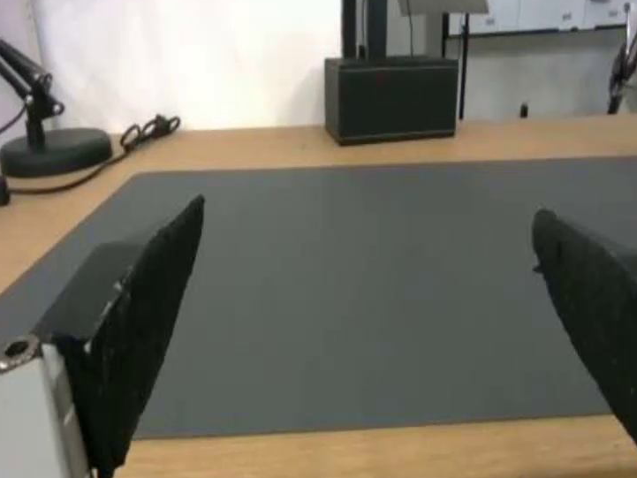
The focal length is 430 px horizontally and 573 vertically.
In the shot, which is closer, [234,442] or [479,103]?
[234,442]

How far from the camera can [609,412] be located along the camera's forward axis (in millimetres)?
236

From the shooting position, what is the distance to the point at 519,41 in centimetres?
296.6

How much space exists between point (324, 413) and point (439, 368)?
0.08m

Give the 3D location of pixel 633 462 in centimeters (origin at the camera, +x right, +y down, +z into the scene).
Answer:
(16.2, 8.7, 21.5)

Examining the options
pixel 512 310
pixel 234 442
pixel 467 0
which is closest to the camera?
pixel 234 442

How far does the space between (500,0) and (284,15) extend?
8.239ft

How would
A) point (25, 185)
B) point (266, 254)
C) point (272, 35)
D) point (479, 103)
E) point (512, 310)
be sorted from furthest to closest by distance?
point (479, 103) → point (272, 35) → point (25, 185) → point (266, 254) → point (512, 310)

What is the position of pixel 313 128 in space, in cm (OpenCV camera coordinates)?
(-0.8, -15.3, 78.9)

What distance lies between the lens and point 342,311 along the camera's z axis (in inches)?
12.73

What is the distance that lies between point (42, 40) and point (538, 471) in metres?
0.88

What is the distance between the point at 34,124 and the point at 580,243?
2.367ft

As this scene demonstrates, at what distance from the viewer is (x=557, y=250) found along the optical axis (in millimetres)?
115

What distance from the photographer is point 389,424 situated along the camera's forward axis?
0.791 feet

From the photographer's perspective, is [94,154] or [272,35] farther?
[272,35]

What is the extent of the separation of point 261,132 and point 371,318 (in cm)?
51.5

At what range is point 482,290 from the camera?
0.34 meters

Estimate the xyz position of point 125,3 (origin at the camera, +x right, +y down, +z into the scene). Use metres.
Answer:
(-0.338, -0.309, 0.749)

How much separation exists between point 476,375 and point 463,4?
1.79m

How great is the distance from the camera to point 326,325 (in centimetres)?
31.1

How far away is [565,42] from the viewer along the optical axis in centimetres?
297.7

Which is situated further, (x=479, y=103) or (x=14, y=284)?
(x=479, y=103)

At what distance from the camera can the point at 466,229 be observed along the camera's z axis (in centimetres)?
42.5
